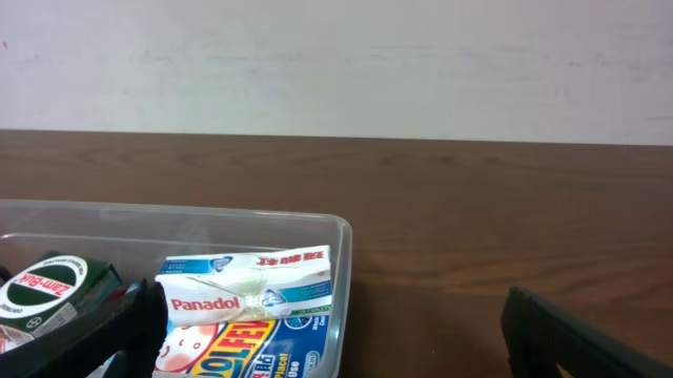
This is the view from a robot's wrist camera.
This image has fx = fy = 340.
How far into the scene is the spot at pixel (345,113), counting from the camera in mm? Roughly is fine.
602mm
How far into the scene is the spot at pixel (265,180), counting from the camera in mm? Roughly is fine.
490mm
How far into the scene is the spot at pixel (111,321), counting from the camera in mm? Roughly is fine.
73mm
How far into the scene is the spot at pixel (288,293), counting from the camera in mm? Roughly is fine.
234mm
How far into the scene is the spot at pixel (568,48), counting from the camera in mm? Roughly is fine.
516mm
